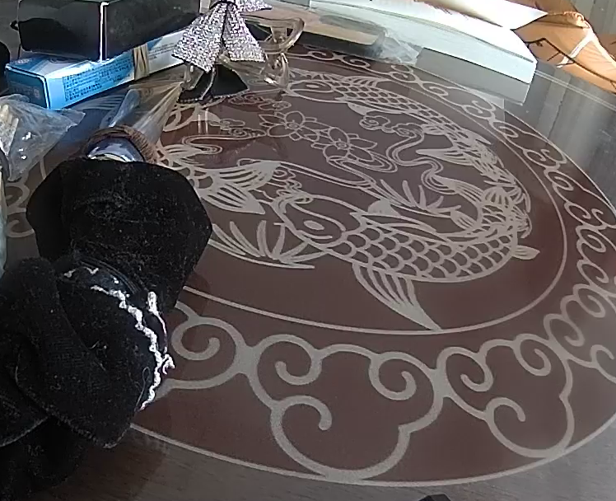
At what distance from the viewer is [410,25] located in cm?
40.9

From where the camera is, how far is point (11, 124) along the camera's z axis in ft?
0.615

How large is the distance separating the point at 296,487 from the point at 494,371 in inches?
3.08

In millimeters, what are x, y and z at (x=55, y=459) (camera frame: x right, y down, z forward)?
(-55, 45, 95)

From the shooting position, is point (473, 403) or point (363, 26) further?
point (363, 26)

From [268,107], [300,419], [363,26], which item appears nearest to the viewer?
[300,419]

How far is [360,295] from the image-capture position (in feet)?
0.551

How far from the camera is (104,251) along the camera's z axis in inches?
4.54

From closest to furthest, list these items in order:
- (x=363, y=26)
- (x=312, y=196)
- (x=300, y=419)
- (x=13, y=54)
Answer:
(x=300, y=419) < (x=312, y=196) < (x=13, y=54) < (x=363, y=26)

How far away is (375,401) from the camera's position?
138mm

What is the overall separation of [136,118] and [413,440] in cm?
17.8

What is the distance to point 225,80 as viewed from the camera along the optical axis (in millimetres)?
271

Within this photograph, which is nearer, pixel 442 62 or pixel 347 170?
pixel 347 170

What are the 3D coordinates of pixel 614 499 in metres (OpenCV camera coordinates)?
(0.103, 0.069, 0.127)

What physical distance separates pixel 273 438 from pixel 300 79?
23.7 cm

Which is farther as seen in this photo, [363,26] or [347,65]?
[363,26]

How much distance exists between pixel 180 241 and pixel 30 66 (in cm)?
17.6

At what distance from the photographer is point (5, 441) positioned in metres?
0.083

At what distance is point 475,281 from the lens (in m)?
0.186

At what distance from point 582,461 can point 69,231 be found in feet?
0.539

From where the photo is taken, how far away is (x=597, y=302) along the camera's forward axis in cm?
19.6

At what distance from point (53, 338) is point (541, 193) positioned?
24.8 cm

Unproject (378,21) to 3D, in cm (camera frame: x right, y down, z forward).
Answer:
(6.9, -19.9, 41.1)
